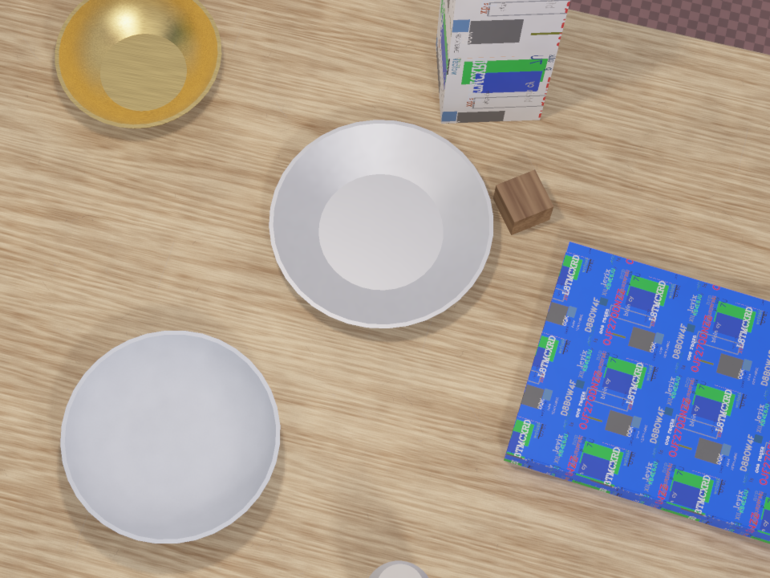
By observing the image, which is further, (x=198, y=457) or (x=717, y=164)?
(x=717, y=164)

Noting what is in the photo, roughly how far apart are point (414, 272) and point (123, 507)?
273 mm

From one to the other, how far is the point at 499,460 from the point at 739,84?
36.1 centimetres

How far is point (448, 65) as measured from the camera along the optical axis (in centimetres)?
112.7

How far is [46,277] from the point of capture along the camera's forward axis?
1170mm

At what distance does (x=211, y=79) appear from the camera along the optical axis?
118.8 cm

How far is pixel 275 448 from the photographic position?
3.587 feet

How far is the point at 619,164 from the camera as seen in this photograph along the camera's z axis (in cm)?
120.9

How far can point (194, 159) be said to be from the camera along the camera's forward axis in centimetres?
120.4

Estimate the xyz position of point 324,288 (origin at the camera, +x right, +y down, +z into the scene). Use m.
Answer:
(-0.045, 0.000, 1.157)

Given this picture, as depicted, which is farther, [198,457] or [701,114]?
[701,114]

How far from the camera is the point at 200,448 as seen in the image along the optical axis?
112.4 centimetres

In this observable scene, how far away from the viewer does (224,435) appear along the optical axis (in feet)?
3.700

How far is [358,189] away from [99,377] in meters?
0.242

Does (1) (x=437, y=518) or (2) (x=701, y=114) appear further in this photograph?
(2) (x=701, y=114)

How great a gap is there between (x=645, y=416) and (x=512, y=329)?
118mm

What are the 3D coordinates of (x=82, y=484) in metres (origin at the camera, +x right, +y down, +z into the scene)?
(-0.211, 0.136, 1.090)

